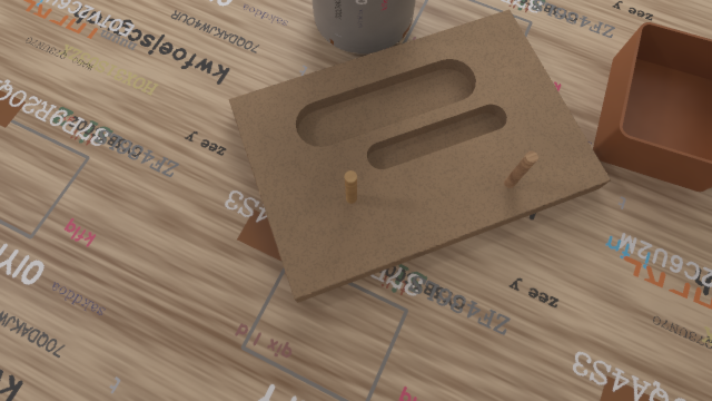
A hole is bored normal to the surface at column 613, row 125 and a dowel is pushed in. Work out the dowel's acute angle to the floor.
0 deg.
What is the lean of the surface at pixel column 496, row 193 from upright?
90 deg.
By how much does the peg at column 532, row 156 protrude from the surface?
4 centimetres.
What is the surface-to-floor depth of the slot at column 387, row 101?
1 centimetre.
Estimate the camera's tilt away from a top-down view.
19 deg.
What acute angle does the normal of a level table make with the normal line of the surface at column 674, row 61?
90 deg.
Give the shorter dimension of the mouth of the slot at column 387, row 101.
3 centimetres.
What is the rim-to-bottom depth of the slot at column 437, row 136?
1 centimetre.
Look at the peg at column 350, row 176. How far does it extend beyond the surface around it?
4 centimetres.
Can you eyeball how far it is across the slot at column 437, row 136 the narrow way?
2 centimetres.
